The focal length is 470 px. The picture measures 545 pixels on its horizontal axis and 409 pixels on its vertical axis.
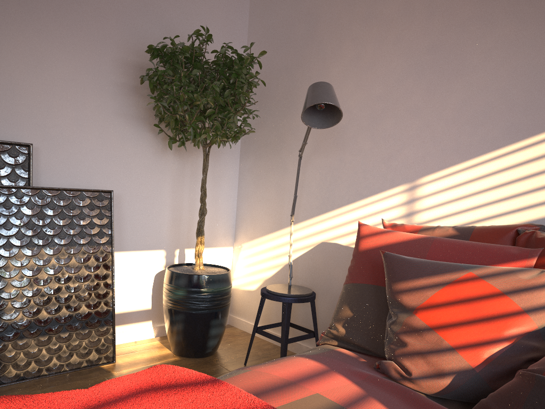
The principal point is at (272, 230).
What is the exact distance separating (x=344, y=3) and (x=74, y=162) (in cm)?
188

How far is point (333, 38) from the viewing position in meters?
2.92

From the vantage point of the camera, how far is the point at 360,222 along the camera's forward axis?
7.14ft

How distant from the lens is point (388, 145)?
2.64 metres

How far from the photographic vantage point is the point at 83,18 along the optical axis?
2.73 meters

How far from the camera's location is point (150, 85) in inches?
105

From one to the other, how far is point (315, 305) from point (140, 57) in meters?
1.94

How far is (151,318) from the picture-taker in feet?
10.7

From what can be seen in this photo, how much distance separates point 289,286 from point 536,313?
152 cm

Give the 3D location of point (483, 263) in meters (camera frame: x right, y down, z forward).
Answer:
(0.80, 0.12, 1.79)

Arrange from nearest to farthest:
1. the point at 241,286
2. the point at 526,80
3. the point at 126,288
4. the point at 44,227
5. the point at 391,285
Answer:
the point at 391,285
the point at 526,80
the point at 44,227
the point at 126,288
the point at 241,286

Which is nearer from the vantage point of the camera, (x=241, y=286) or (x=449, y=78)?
(x=449, y=78)

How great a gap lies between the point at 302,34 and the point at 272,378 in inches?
96.8

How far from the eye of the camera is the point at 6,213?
242 cm

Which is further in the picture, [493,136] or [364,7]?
[364,7]

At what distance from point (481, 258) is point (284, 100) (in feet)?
6.22

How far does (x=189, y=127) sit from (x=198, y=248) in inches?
30.5

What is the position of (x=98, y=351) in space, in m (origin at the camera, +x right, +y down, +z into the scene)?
(-1.01, 0.70, 2.73)

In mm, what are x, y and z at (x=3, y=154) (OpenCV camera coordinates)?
(-1403, -398, 2462)

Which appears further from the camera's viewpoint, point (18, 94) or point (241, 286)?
point (241, 286)

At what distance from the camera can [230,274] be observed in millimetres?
3024

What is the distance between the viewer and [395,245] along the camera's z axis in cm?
195

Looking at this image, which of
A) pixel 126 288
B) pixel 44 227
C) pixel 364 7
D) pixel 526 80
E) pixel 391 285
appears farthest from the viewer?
pixel 126 288
